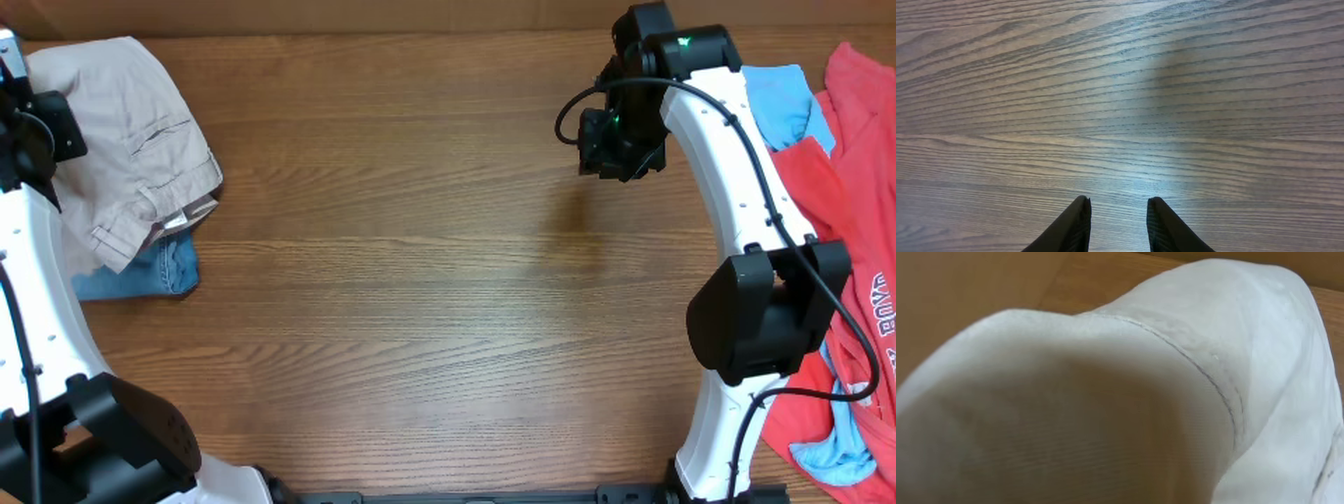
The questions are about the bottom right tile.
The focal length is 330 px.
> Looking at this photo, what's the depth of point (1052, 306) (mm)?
500 millimetres
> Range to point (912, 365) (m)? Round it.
0.35 metres
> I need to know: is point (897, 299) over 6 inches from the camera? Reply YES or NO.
YES
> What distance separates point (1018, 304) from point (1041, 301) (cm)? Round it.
5 centimetres
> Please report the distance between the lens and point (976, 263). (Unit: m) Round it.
0.38 metres
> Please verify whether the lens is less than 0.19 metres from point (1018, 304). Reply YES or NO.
NO
